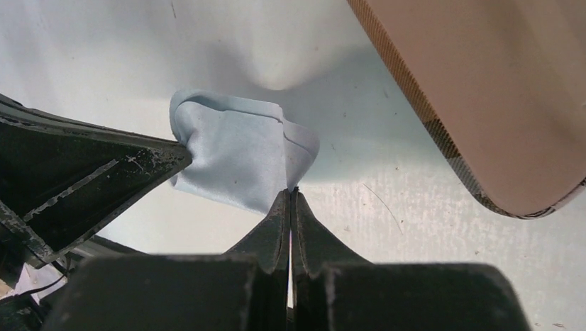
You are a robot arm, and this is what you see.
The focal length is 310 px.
Query: Next, the distance between the open plaid case at <487, 86> and the cloth at <235, 157>. Use meters. Format: JSON
Result: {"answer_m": 0.130}
Query: Which sits in front relative to the camera, point <383, 83> or the open plaid case at <487, 86>? Format: JSON
Result: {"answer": "open plaid case at <487, 86>"}
Query: what depth is the cloth at <235, 157> at
Use meters. Format: JSON
Result: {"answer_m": 0.175}
Query: Would you say point <432, 284> or point <540, 253> is farther from the camera? Format: JSON
Result: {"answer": "point <540, 253>"}
Query: farther from camera: point <367, 205> or point <378, 67>? Format: JSON
Result: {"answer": "point <367, 205>"}
Query: Could you tell me how far apart point <378, 67> and point <540, 253> really are in meters? Format: JSON
Result: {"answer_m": 0.124}
Query: is the camera less than 0.08 m away from point <322, 9>
Format: JSON
Result: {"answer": false}
